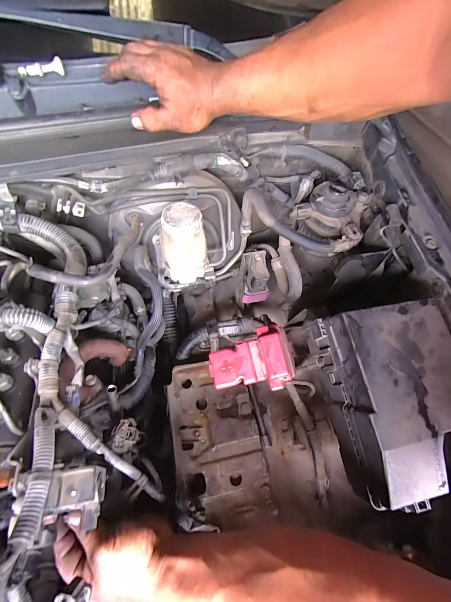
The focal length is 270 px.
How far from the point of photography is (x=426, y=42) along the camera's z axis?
8.64 inches

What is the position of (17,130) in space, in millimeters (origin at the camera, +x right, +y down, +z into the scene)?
(-240, -197, 317)

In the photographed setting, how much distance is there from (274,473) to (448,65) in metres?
0.562

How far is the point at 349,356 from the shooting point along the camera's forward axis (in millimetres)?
332

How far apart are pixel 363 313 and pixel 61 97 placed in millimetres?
461

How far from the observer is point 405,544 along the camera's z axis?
14.56 inches

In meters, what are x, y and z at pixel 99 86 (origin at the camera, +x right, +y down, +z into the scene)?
(-0.161, -0.274, 0.350)

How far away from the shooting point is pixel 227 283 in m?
0.640

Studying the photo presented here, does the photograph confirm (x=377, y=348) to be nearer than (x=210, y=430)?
Yes

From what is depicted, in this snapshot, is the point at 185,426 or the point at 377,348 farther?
the point at 185,426

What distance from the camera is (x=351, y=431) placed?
0.330 m

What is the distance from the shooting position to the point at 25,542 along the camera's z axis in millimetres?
227

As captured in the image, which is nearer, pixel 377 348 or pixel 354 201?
pixel 377 348

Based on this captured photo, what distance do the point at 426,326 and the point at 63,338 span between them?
17.82 inches

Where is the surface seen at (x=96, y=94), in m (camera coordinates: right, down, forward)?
(-0.166, -0.267, 0.355)

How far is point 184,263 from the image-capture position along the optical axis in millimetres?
394

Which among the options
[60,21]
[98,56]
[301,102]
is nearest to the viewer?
[301,102]

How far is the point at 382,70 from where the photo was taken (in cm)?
24.7

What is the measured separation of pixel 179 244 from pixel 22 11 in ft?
1.096

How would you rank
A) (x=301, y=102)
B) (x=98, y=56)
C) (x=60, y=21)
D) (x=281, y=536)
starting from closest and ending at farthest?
(x=281, y=536) < (x=301, y=102) < (x=60, y=21) < (x=98, y=56)

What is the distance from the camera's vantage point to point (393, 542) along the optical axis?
37.9cm

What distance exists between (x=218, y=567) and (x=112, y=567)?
0.106m

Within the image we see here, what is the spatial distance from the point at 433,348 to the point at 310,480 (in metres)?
0.284
